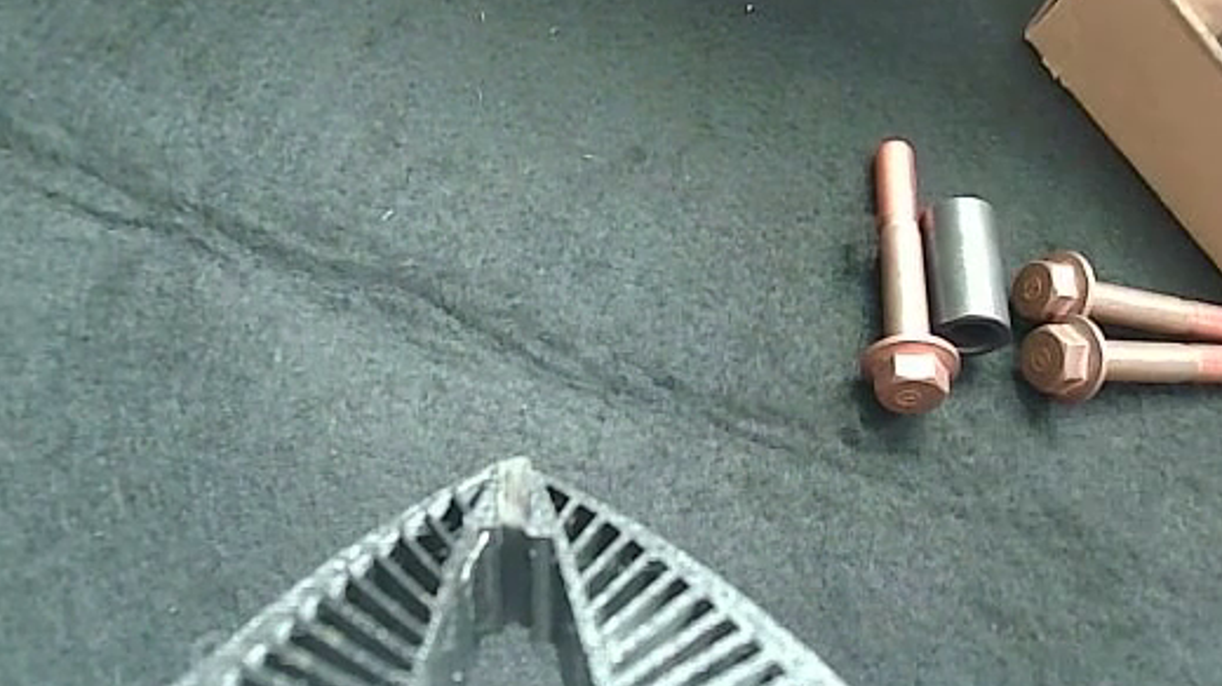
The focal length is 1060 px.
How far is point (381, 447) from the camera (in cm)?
19.2
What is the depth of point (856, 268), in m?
0.248
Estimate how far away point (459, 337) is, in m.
0.208
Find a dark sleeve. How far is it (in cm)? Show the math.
Pixel: (964, 276)
Edge pixels: (957, 196), (974, 352)
Span in pixels = √((974 − 957)² + (352 − 196)²) = 157 px
True span ≈ 3.7 cm
Depth = focal length × true span / span in pixels = 1060 × 3.7 / 157 = 25.0 cm
